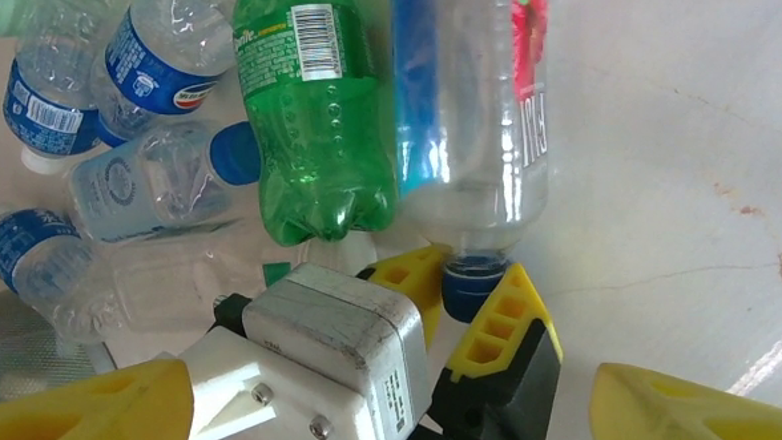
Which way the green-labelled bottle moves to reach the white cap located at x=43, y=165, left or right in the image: left.
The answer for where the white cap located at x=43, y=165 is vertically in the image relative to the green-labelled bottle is down.
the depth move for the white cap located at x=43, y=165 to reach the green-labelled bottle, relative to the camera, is closer
